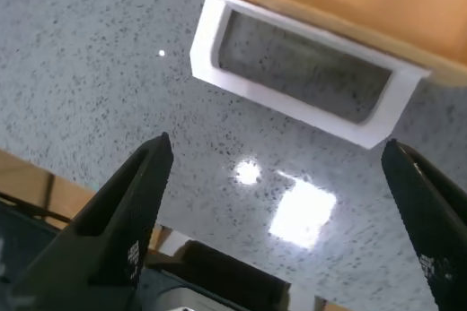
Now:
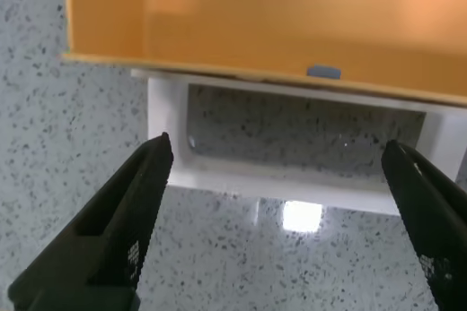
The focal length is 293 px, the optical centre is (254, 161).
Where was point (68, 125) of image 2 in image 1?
[137, 30]
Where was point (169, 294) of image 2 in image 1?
[169, 181]
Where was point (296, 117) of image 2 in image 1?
[300, 63]
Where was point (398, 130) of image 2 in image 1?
[373, 92]
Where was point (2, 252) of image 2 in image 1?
[60, 115]
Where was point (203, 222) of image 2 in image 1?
[211, 128]
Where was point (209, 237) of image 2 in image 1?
[212, 141]
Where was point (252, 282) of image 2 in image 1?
[234, 188]
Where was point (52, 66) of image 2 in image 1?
out of view
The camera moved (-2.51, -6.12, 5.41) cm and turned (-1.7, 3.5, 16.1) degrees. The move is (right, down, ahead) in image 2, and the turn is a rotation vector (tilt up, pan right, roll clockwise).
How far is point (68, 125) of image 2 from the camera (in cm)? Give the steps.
In image 1: (137, 30)
Lens distortion: small
Without the rotation = (137, 30) rotated by (1.7, -3.5, -16.1) degrees = (80, 57)
Shift in y = 57 − 125 = -68 px
Pixels from centre = 57 − 161 = -104 px
Depth = (focal length × move down − pixels from centre × move ahead) / shift = (293 × (-6.12) − (-104) × 5.41) / (-68) = (-1793.16 − (-562.64)) / (-68) = -1230.52 / (-68) = 18.1 cm
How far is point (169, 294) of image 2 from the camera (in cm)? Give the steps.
In image 1: (169, 181)
Lens distortion: small
Without the rotation = (169, 181) rotated by (1.7, -3.5, -16.1) degrees = (158, 198)
Shift in y = 198 − 294 = -96 px
Pixels from centre = 198 − 161 = 37 px
Depth = (focal length × move down − pixels from centre × move ahead) / shift = (293 × (-6.12) − 37 × 5.41) / (-96) = (-1793.16 − 200.17) / (-96) = -1993.33 / (-96) = 20.8 cm
